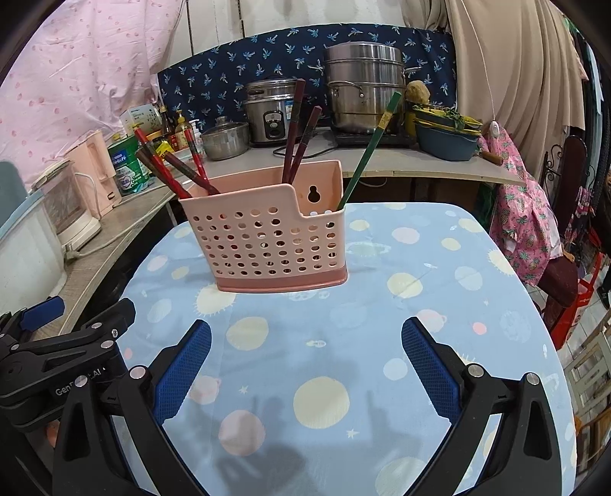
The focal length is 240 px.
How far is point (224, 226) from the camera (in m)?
0.254
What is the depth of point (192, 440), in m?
0.161
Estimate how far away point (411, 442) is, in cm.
14.4
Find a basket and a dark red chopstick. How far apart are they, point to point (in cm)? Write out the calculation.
Basket: at (259, 240), depth ≈ 26.1 cm
Dark red chopstick: at (300, 85), depth ≈ 15.4 cm
Difference across the image ≈ 12.9 cm
Depth difference = 26.1 - 15.4 = 10.7 cm
Straight-line distance = √(difference across the image² + depth difference²) = √(12.9² + 10.7²) = 16.8 cm
